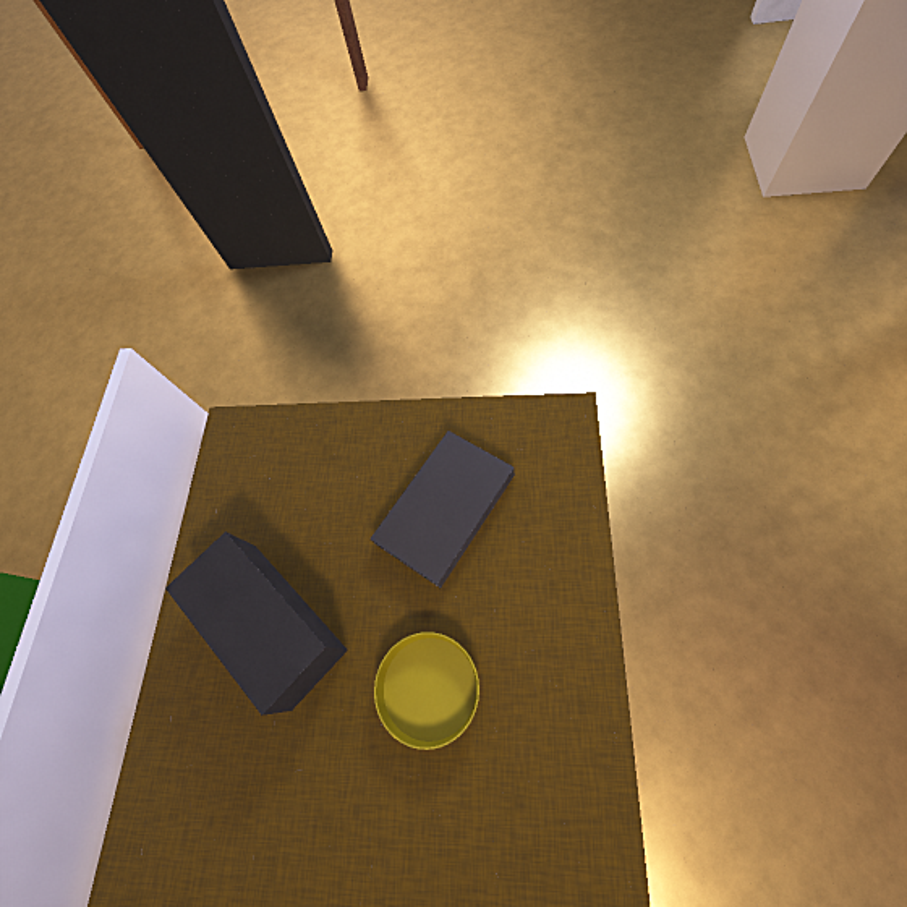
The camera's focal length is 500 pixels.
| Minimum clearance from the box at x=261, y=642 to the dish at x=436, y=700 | 6.5cm |
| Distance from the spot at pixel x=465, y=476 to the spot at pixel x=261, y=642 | 38.8cm |
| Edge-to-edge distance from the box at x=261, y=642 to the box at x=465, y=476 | 14.3cm |
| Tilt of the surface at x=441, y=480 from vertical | 90° |
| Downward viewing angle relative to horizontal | 65° |
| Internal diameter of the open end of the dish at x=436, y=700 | 14.5cm |
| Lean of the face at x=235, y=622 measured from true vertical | 90° |
